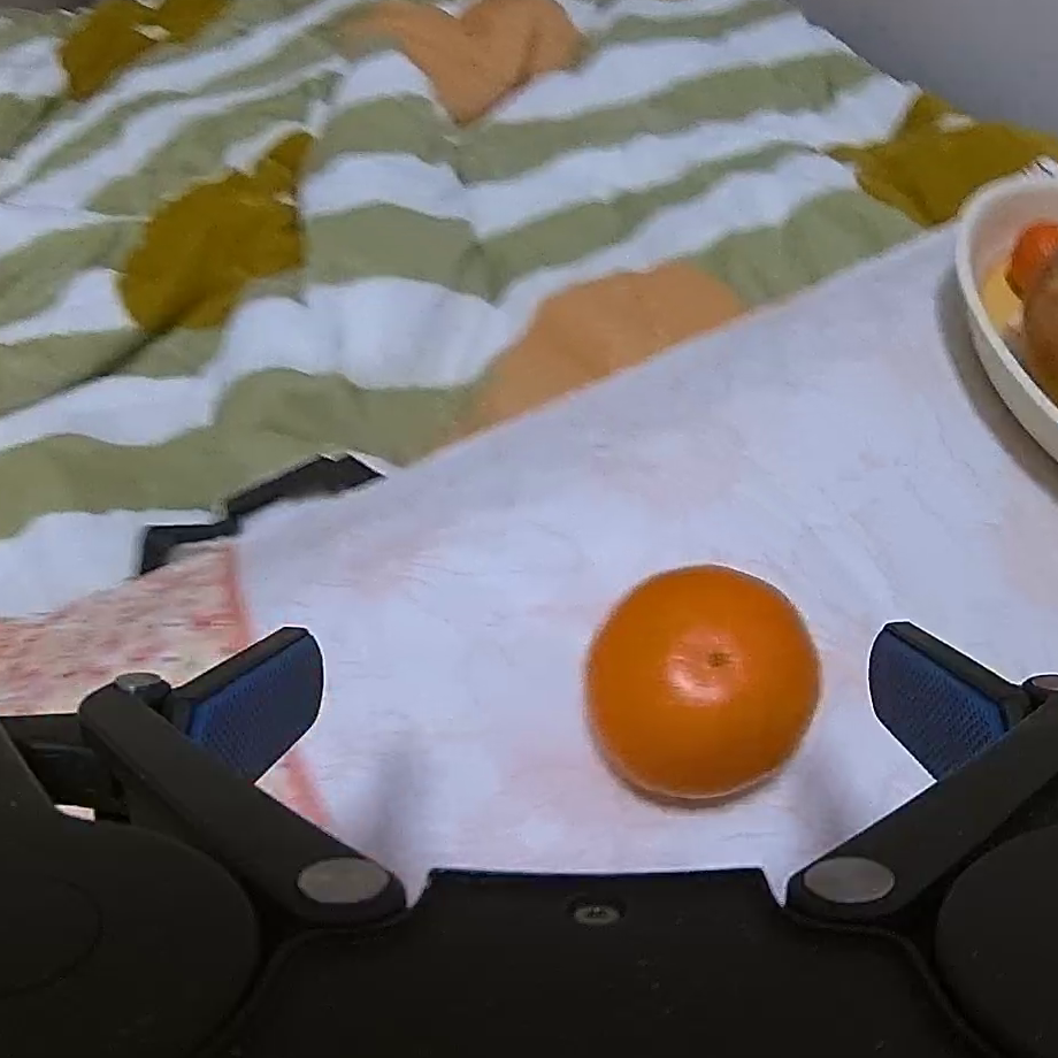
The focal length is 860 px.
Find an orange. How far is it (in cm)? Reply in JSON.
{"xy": [702, 673], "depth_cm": 18.9}
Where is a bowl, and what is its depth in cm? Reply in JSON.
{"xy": [1009, 206], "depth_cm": 34.5}
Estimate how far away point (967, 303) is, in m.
0.294
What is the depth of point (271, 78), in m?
0.734
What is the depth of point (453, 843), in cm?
20.1
